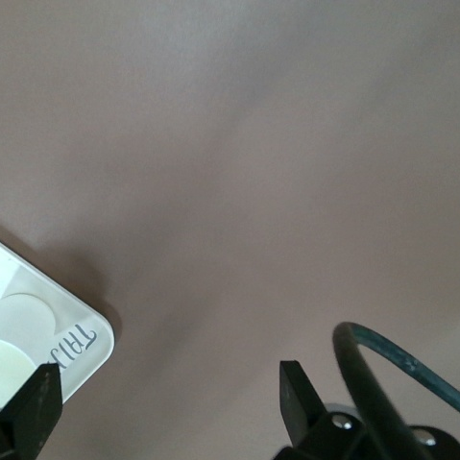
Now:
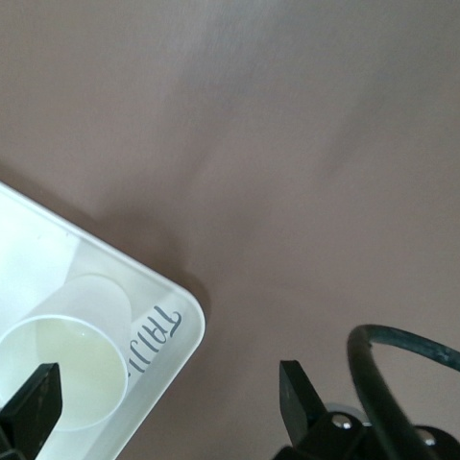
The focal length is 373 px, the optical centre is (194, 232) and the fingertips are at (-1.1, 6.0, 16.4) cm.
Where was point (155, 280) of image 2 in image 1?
[77, 305]
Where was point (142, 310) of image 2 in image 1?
[65, 326]
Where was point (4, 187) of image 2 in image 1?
out of view
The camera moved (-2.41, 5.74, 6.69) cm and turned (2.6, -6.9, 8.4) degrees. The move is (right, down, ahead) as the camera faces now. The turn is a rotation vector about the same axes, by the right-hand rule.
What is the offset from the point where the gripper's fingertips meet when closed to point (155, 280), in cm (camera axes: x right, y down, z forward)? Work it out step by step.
In image 1: (77, 305)
Lens distortion: small
Corrected for the turn = (77, 305) rotated by (-2.6, 6.9, -8.4) degrees = (136, 333)
Parallax in y = 333 - 280 = 53 px
Pixels from centre = 333 - 232 = 101 px
Depth = (focal length * move down - pixels from centre * move ahead) / parallax = (373 * 5.74 - 101 * 6.69) / 53 = (2141.02 - 675.69) / 53 = 1465.33 / 53 = 27.6 cm
Right of the camera = (x - centre x) * depth / focal length = (155 - 194) * 27.6 / 373 = -2.9 cm
Down from the camera = (y - centre y) * depth / focal length = (280 - 232) * 27.6 / 373 = 3.6 cm
From the fingertips = (right, down, depth) - fingertips = (-2.9, 3.6, 27.6) - (-1.1, 6.0, 16.4) = (-1.8, -2.4, 11.2) cm
Between the fingers? no
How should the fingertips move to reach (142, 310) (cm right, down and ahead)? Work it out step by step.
In image 1: (65, 326)
Lens distortion: small
Corrected for the turn = (65, 326) rotated by (-2.6, 6.9, -8.4) degrees = (128, 355)
Parallax in y = 355 - 310 = 45 px
Pixels from centre = 355 - 232 = 123 px
Depth = (focal length * move down - pixels from centre * move ahead) / parallax = (373 * 5.74 - 123 * 6.69) / 45 = (2141.02 - 822.87) / 45 = 1318.15 / 45 = 29.3 cm
Right of the camera = (x - centre x) * depth / focal length = (142 - 194) * 29.3 / 373 = -4.1 cm
Down from the camera = (y - centre y) * depth / focal length = (310 - 232) * 29.3 / 373 = 6.1 cm
From the fingertips = (right, down, depth) - fingertips = (-4.1, 6.1, 29.3) - (-1.1, 6.0, 16.4) = (-3.0, 0.1, 12.9) cm
Between the fingers? no
